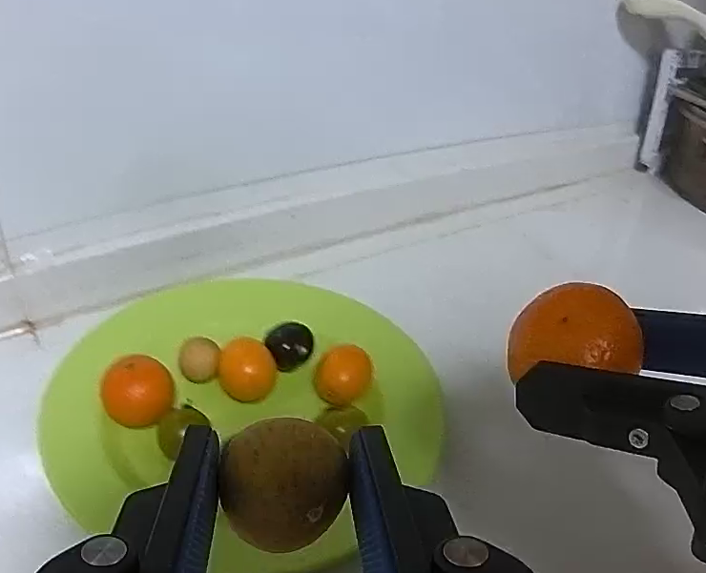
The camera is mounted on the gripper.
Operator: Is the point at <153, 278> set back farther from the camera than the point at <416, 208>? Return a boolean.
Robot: False
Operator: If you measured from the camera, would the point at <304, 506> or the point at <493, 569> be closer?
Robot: The point at <493, 569>.
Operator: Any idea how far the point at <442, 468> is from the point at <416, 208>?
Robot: 27.2 centimeters.
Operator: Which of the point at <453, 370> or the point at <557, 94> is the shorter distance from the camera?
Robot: The point at <453, 370>.
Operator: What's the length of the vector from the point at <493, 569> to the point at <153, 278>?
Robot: 37.3 centimeters.
